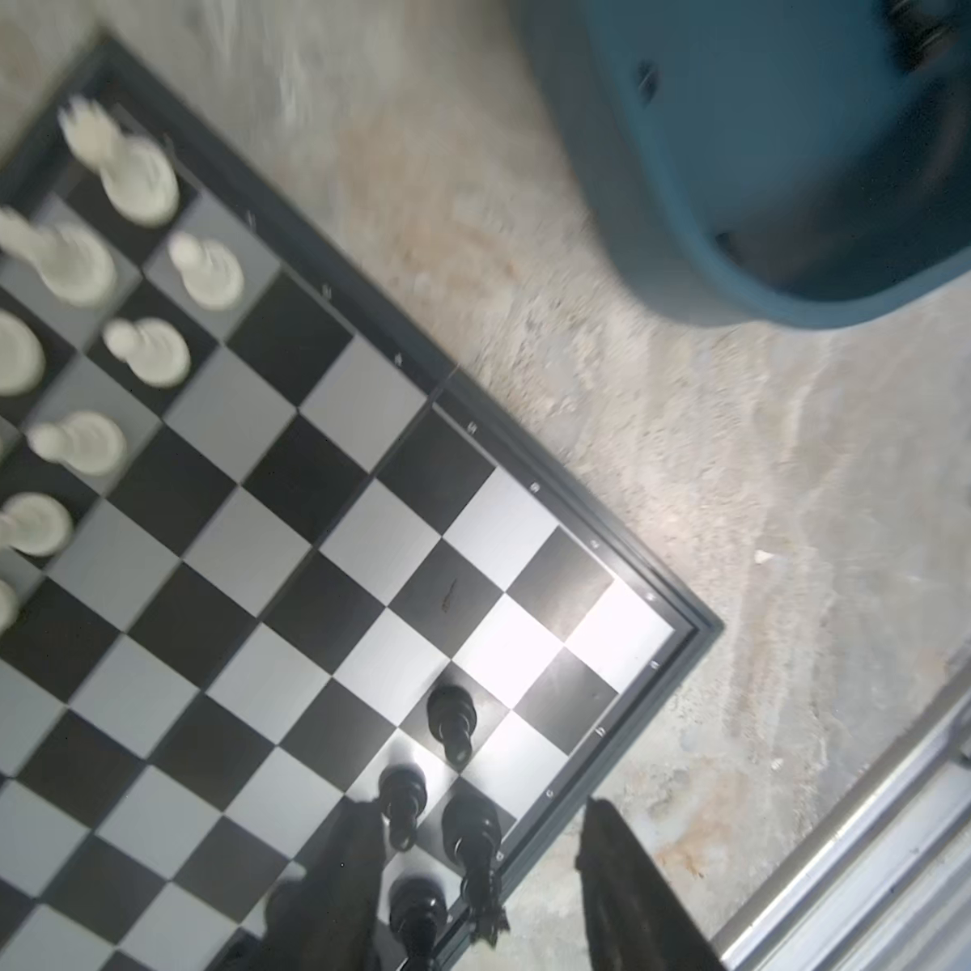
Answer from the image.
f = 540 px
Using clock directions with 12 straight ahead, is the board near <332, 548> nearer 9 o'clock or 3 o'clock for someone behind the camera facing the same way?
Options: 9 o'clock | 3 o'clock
9 o'clock
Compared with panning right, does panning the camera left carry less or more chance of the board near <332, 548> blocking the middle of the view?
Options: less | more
more
